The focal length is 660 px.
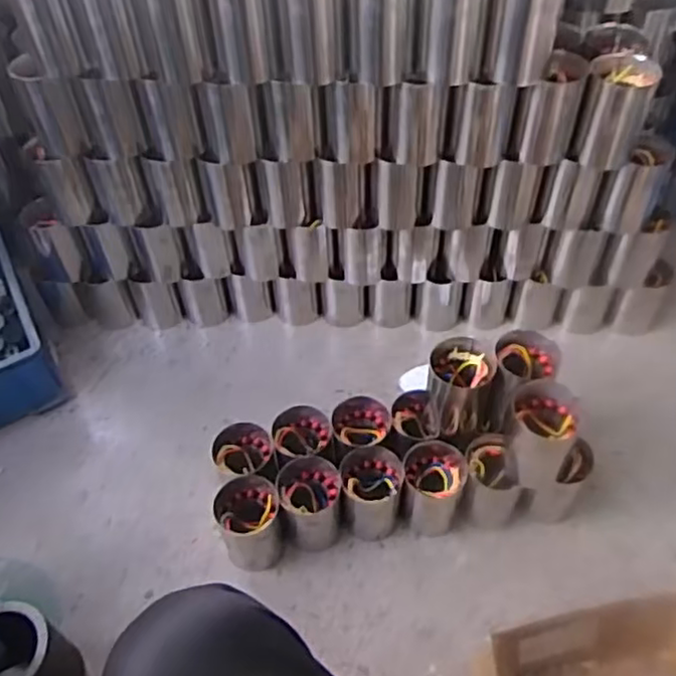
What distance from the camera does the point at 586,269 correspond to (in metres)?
1.156

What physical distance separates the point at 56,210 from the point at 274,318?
0.430 meters

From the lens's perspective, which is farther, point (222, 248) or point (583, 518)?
point (222, 248)

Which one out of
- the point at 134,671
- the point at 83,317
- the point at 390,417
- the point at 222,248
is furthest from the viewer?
the point at 83,317

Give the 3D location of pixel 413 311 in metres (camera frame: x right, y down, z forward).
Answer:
(0.144, -0.051, 1.257)

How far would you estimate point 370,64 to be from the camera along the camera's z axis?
88.4cm

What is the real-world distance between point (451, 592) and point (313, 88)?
0.736 meters

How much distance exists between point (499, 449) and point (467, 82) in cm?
51.9

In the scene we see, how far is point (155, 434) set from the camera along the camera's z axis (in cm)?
112.0

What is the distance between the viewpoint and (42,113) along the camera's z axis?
97.4 cm

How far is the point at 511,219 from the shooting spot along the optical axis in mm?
1088

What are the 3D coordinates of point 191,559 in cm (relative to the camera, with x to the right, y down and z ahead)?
(-22.0, 33.3, 99.6)

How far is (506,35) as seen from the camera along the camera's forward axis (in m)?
0.849

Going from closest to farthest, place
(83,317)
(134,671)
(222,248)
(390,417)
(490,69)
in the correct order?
(134,671) → (490,69) → (390,417) → (222,248) → (83,317)

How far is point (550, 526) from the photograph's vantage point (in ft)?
3.343

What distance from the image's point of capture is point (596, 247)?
1.115m

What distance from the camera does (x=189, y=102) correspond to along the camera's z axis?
3.101 ft

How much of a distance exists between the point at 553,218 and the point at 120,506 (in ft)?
2.722

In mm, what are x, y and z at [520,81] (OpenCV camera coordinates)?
(244, -343, 887)

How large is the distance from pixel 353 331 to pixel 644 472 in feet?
1.861

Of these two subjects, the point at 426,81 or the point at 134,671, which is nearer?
the point at 134,671

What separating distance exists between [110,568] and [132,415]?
0.272m
